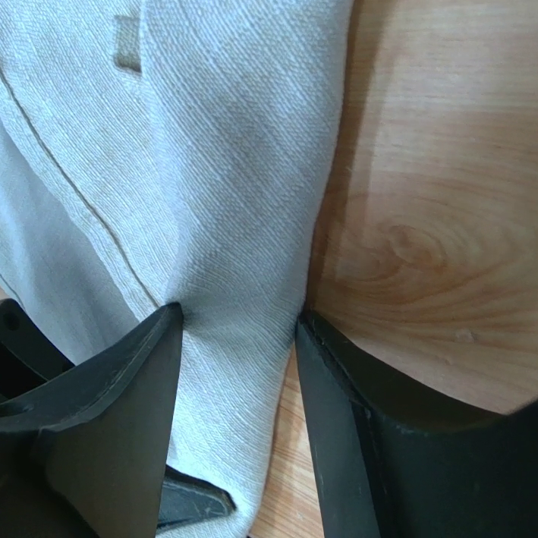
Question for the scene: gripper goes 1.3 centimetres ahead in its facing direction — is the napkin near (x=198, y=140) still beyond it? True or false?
True.
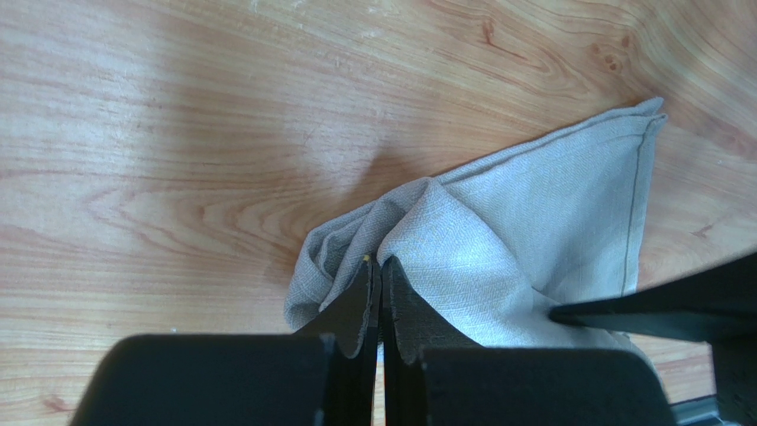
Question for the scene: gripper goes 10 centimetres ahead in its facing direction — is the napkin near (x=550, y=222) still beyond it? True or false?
False.
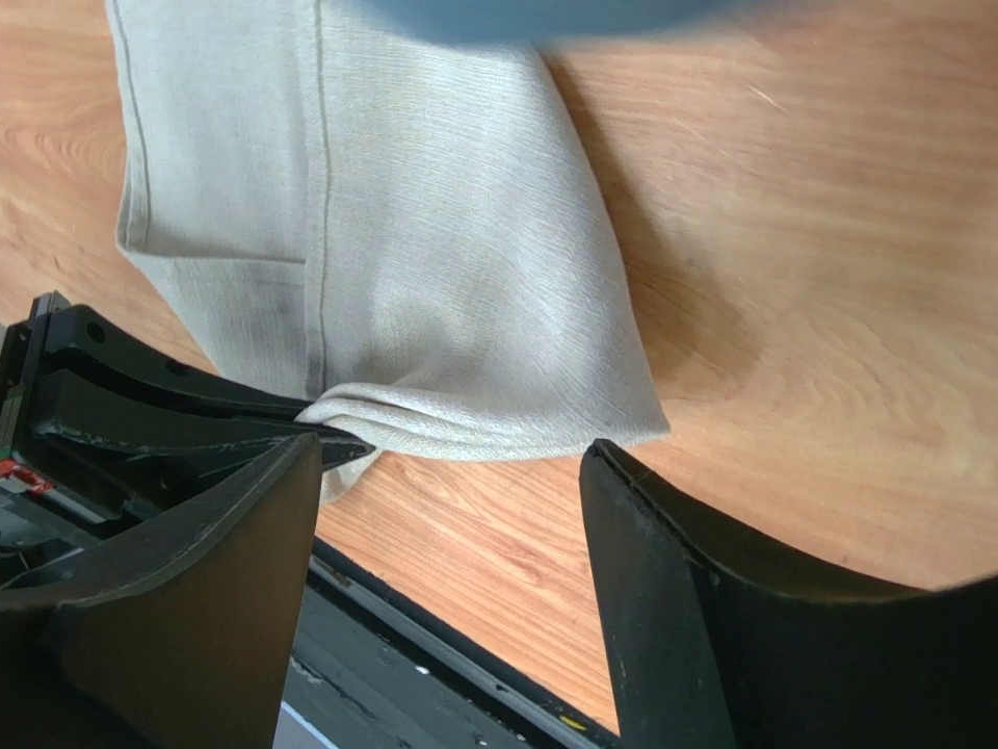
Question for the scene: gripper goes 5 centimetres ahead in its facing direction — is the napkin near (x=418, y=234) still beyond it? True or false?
True.
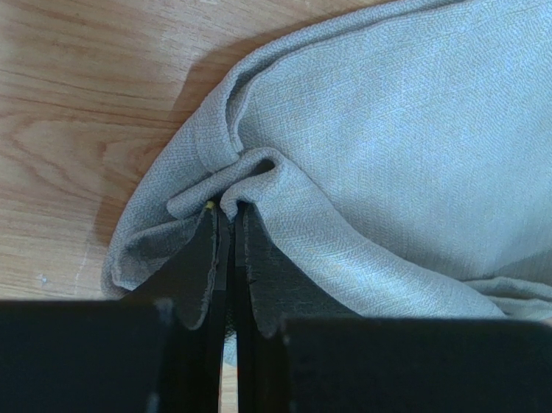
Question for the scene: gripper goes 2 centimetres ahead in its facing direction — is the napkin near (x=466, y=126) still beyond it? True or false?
True.
